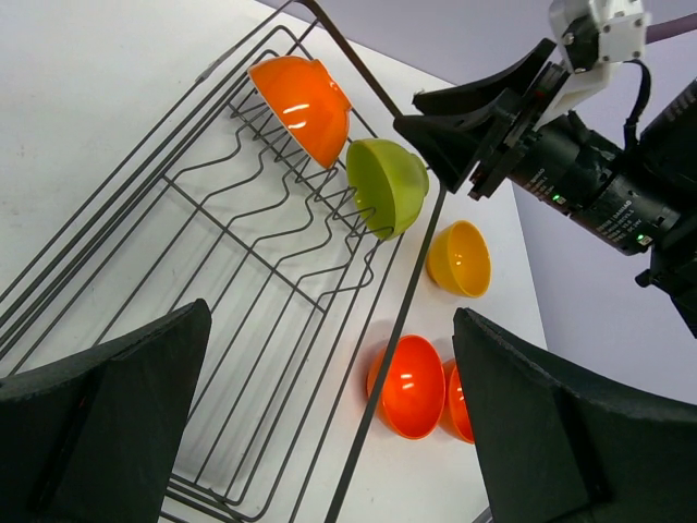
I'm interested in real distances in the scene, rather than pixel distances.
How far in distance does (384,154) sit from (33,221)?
29.8cm

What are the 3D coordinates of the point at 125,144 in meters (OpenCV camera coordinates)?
(-0.189, -0.102, 0.361)

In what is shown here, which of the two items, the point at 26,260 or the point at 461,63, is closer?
the point at 26,260

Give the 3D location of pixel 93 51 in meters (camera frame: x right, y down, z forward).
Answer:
(-0.215, -0.180, 0.357)

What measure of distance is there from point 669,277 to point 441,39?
0.519 metres

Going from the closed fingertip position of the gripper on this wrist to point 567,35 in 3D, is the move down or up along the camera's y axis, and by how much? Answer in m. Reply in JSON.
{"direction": "up", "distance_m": 0.136}

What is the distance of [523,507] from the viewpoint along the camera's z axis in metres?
0.090

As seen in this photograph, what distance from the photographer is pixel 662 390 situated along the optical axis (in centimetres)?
76.0

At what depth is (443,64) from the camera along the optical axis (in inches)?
28.24

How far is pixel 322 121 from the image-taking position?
0.368 meters

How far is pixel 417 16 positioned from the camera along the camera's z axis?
58.2 cm

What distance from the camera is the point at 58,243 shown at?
31.3 cm

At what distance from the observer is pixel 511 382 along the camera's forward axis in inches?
3.83

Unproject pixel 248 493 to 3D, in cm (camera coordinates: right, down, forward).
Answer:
(-8.8, 20.5, 37.9)

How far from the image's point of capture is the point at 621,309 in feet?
2.607

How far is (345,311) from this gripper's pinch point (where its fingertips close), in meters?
0.351

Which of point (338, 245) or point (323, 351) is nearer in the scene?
point (323, 351)

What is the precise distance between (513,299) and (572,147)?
1.836 ft

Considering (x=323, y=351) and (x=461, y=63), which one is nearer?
(x=323, y=351)

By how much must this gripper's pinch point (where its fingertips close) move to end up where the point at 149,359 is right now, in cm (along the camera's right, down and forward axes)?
(-4.3, 0.6, -4.4)

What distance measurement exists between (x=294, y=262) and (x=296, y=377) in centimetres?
12.1

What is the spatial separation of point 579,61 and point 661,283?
6.05 inches

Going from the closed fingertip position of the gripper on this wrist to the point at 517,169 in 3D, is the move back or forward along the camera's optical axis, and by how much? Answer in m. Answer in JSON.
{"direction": "forward", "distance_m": 0.148}

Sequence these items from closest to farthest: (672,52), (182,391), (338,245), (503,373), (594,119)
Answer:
1. (503,373)
2. (182,391)
3. (338,245)
4. (672,52)
5. (594,119)

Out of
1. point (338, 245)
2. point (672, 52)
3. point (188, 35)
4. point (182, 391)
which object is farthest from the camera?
point (672, 52)

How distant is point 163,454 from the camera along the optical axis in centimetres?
11.4

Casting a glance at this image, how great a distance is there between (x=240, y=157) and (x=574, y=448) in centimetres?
42.0
